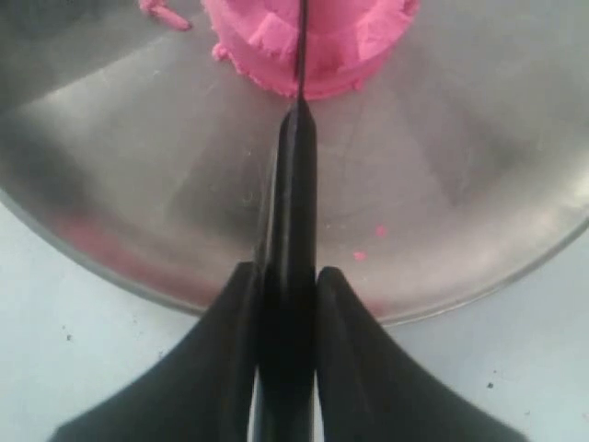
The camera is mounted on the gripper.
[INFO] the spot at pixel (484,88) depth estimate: 7.0 inches
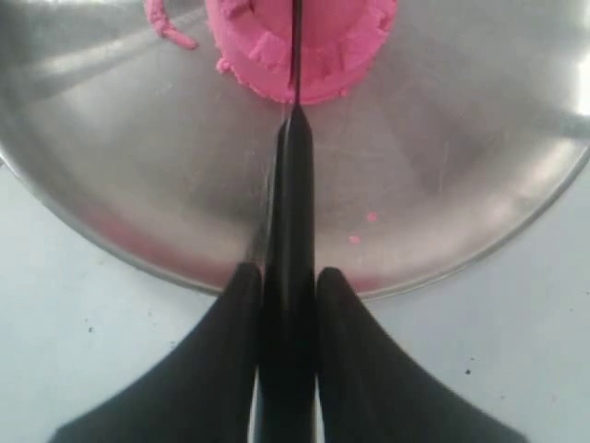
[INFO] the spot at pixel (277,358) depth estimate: 4.1 inches
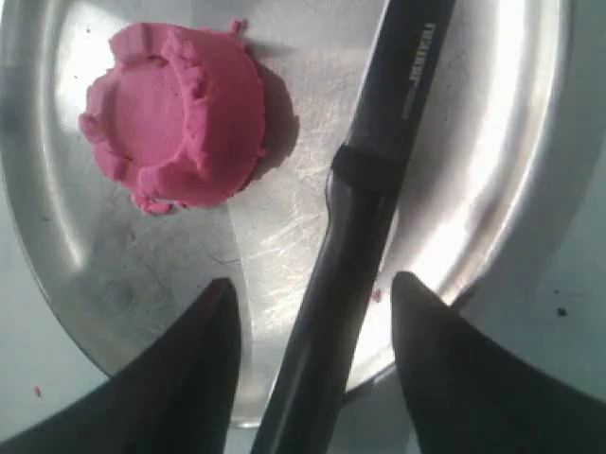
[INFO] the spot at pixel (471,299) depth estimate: 5.6 inches
